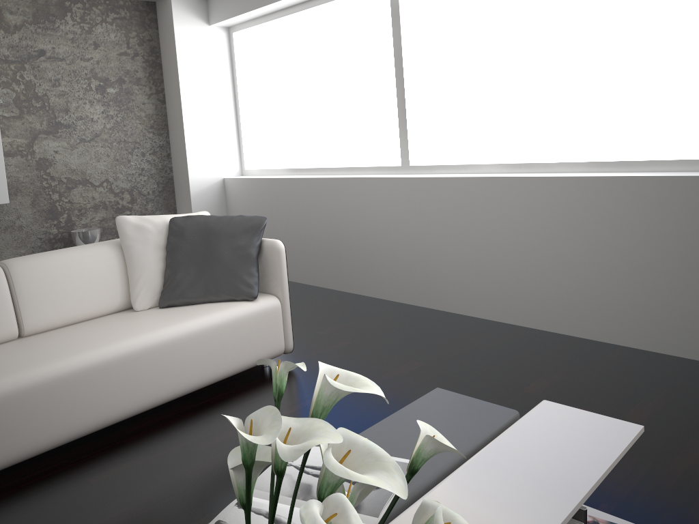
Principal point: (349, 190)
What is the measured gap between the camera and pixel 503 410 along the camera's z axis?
1801 millimetres

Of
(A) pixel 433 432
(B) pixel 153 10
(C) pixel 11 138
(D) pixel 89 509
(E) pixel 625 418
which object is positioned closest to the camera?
(A) pixel 433 432

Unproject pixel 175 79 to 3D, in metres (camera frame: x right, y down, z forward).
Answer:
(-1.54, -0.98, 5.32)

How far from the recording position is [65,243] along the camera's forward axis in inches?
192

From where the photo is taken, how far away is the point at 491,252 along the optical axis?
3.57m

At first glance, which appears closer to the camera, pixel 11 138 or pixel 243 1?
pixel 11 138

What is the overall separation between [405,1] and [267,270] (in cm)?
217

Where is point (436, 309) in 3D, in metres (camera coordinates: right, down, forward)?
(0.57, 0.78, 3.93)

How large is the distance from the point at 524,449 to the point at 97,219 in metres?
4.36

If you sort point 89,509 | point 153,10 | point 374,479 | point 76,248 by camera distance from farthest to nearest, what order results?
point 153,10, point 76,248, point 89,509, point 374,479

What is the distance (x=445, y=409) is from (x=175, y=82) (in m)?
4.25

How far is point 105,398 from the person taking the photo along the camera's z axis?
95.4 inches

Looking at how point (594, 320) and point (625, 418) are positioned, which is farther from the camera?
point (594, 320)

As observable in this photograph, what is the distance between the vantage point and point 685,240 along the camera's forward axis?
2.80m

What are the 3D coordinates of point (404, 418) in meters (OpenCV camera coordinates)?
(0.16, 0.68, 1.80)

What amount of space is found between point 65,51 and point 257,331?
3220 millimetres

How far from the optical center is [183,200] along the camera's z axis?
17.9ft

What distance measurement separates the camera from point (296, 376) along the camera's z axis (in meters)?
2.98

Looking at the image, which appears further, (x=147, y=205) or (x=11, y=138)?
(x=147, y=205)

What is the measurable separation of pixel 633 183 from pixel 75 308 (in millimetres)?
2773

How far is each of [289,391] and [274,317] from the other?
392 mm

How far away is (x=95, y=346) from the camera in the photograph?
8.11 feet

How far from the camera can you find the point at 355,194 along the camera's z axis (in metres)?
4.35
